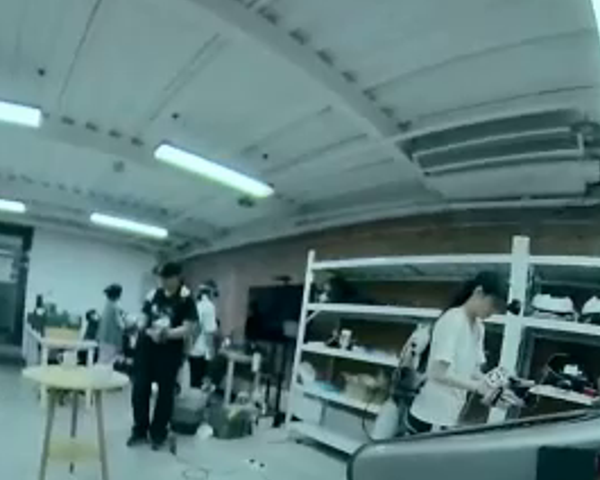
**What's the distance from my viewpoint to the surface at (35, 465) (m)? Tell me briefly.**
The depth of the surface at (35, 465) is 1.46 m.

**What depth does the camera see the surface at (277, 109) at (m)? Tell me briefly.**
The range from the camera to the surface at (277, 109) is 3.07 m.

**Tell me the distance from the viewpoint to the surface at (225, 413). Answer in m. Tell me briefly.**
The camera is separated from the surface at (225, 413) by 2.91 m.

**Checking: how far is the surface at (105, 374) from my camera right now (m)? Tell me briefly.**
The camera is separated from the surface at (105, 374) by 1.51 m.

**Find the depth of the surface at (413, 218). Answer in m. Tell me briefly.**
The distance between the lens and the surface at (413, 218) is 3.85 m.

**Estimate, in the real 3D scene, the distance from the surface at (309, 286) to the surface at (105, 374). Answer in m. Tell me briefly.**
The distance separating the surface at (309, 286) and the surface at (105, 374) is roughly 2.42 m.

